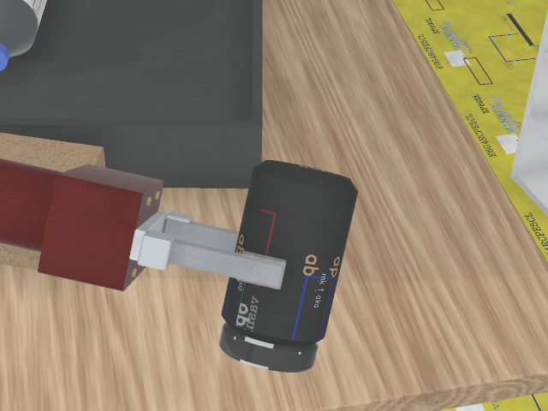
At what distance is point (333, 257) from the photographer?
0.58 m

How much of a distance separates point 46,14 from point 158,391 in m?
0.59

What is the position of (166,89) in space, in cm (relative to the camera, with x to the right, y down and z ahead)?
(-11.7, -12.7, 112.2)

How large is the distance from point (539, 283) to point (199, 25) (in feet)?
1.74

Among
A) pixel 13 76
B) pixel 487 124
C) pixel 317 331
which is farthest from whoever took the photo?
pixel 487 124

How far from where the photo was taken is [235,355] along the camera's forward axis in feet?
1.92

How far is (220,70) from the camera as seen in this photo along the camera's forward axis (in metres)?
1.15

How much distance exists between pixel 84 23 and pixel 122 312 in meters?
0.47

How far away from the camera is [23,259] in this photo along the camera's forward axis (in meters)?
0.91

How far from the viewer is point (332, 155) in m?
1.05

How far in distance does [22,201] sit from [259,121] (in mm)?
413

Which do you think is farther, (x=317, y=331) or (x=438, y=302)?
(x=438, y=302)

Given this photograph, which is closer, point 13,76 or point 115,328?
point 115,328

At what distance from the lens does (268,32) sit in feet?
4.00

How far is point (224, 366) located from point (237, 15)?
1.778ft

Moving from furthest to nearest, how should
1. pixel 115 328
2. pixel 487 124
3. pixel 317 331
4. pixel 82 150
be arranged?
pixel 487 124 > pixel 82 150 > pixel 115 328 > pixel 317 331

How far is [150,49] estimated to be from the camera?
1181mm

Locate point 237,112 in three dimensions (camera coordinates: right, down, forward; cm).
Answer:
(-3.9, -9.9, 109.3)

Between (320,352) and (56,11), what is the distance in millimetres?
606

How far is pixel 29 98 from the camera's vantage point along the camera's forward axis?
110.3 cm

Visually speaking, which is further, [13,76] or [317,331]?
[13,76]

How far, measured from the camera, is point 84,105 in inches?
43.16

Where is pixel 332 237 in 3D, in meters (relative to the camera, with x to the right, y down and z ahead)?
(0.033, 0.018, 0.575)
